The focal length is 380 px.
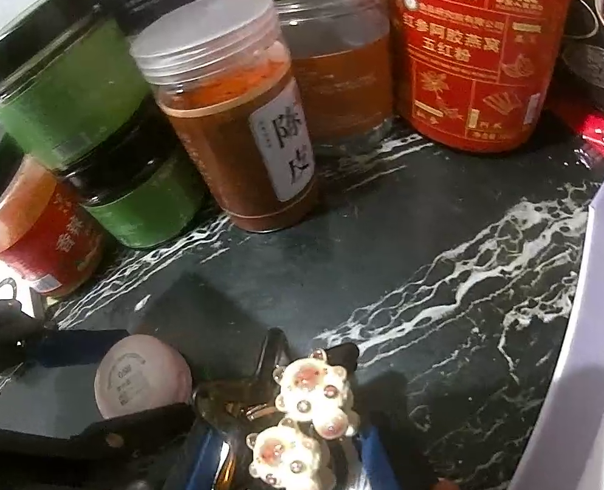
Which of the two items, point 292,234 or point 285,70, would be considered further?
point 292,234

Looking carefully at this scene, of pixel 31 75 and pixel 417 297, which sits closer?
pixel 31 75

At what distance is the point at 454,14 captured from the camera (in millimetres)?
138

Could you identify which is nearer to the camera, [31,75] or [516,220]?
[31,75]

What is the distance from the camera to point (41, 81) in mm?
111

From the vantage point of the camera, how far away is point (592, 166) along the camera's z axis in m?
0.19

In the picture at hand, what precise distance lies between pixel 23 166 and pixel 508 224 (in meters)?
0.25

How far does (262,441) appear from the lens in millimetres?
98

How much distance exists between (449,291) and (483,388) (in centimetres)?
5.0

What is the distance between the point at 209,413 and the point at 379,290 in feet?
0.34

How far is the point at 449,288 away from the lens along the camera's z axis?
0.17m

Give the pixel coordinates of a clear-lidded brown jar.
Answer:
(233, 108)

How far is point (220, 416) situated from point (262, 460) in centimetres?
2.0

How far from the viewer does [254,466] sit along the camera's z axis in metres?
0.10

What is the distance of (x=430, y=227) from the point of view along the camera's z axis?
189mm

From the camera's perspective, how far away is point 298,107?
6.31 inches

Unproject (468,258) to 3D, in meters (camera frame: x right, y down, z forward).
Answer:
(0.084, 0.005, 0.176)

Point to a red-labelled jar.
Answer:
(39,229)

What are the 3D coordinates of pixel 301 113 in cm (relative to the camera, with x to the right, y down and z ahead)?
(0.0, -6.1, 16.4)
